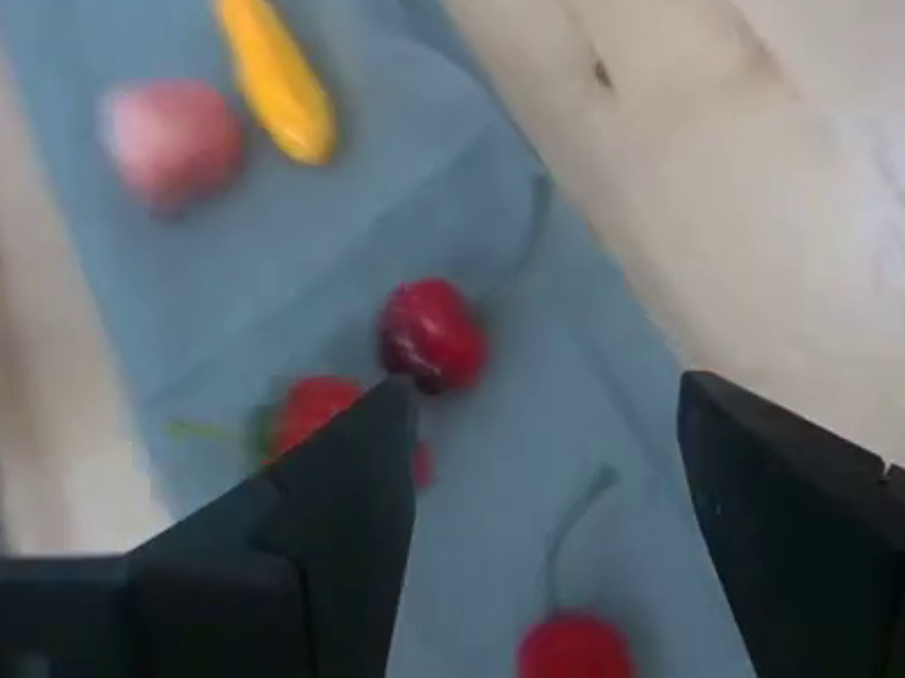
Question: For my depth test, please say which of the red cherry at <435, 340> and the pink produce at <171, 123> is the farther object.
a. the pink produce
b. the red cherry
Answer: a

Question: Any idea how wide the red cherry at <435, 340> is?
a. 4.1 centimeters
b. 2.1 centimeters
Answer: b

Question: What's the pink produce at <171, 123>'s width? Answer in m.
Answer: 0.031 meters

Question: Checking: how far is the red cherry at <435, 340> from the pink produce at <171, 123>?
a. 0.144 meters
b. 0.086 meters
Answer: b

